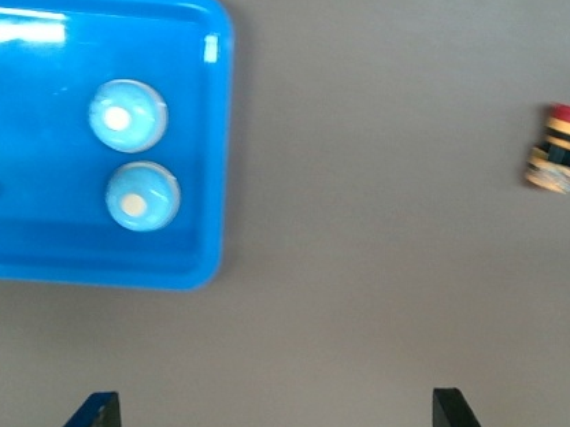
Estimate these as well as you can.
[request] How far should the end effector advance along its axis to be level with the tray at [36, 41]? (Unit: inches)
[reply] Roughly 12.8 inches ahead of the tips.
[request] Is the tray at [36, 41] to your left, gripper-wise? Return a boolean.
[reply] true
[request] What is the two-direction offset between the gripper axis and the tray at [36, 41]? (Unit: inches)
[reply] The gripper should go 9.0 inches left and 6.7 inches up.
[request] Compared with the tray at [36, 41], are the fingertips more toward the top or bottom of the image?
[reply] The fingertips are nearer the bottom of the image than the tray at [36, 41].
